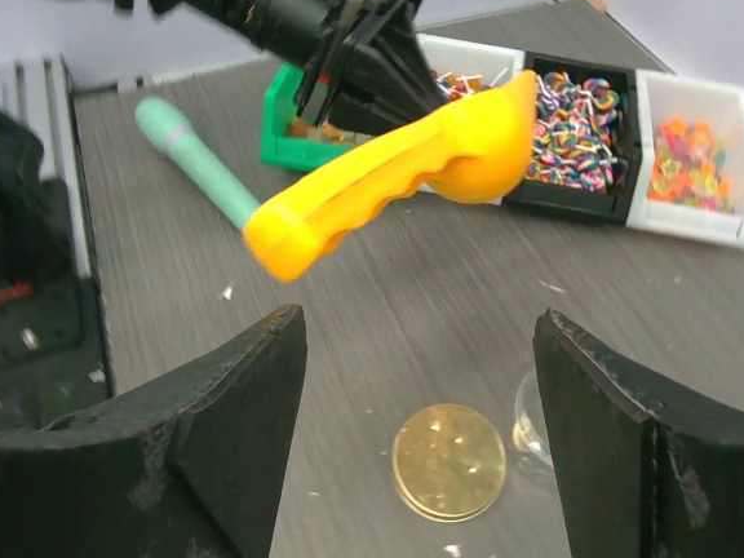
> Which direction, left or right, aligns the end effector with the green tray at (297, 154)?
The lateral correction needed for the green tray is to the left.
> Advance the TCP 18 cm along its approach direction: would it remain short of the green tray?
Yes
